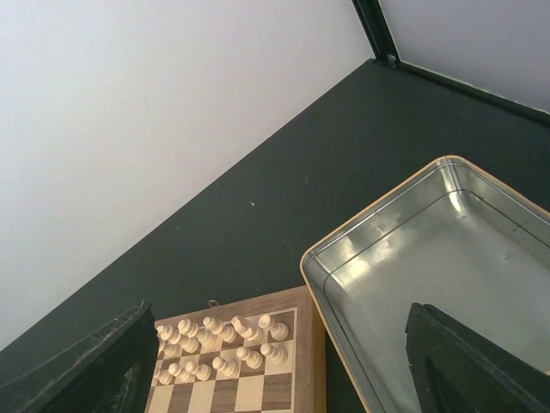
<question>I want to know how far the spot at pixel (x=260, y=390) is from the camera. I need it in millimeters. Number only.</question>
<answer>308</answer>
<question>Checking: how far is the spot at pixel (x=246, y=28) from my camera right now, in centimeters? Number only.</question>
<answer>55.4</answer>
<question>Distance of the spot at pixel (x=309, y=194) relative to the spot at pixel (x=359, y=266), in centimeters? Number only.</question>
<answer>15.0</answer>
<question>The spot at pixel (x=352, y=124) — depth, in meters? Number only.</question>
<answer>0.523</answer>
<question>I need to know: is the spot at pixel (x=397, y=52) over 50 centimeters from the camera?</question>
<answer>Yes</answer>
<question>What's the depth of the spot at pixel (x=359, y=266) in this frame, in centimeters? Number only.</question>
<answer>35.6</answer>
